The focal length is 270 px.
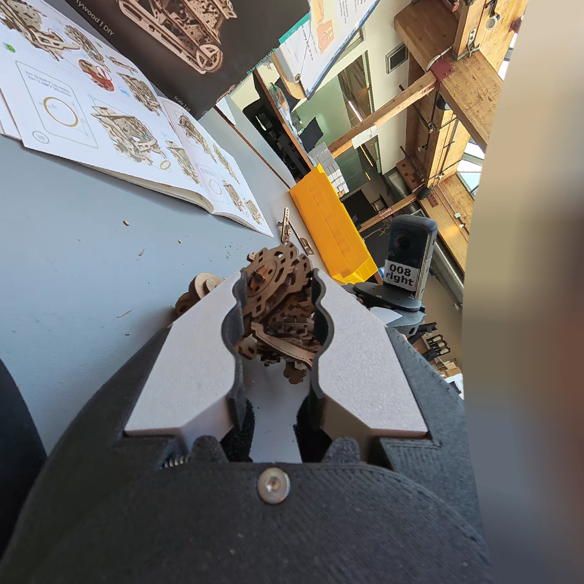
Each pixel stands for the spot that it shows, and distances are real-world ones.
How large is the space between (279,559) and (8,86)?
0.214 meters

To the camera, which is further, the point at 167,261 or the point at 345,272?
the point at 345,272

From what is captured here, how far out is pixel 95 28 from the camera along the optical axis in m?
0.234

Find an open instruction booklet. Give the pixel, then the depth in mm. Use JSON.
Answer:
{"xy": [99, 115], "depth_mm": 170}

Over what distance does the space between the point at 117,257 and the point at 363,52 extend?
249.36 inches

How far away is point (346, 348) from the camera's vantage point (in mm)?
85

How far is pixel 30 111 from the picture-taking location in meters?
0.132

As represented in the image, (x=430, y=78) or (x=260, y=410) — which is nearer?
(x=260, y=410)

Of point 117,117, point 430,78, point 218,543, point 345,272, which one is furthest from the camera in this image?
point 430,78

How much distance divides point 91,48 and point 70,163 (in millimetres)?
127

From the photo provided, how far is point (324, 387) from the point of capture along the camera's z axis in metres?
0.073

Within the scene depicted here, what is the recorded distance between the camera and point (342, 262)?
2.147 feet

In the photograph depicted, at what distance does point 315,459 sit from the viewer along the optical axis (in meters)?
0.185

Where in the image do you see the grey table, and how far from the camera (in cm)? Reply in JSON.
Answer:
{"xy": [65, 253], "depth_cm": 11.6}

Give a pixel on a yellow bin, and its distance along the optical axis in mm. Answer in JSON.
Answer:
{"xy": [333, 229], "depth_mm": 667}

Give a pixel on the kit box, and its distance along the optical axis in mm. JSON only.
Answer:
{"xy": [169, 27], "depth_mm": 251}

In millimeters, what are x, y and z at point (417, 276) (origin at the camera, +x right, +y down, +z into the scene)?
(134, -16, 295)

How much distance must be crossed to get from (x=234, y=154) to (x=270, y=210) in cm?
10.5

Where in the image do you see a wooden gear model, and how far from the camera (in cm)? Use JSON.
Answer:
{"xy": [273, 306], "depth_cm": 13.6}

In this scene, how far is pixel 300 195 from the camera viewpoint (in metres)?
0.710

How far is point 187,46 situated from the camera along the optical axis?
0.879 ft

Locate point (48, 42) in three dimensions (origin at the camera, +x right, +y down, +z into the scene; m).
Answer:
(-0.149, -0.152, 0.162)
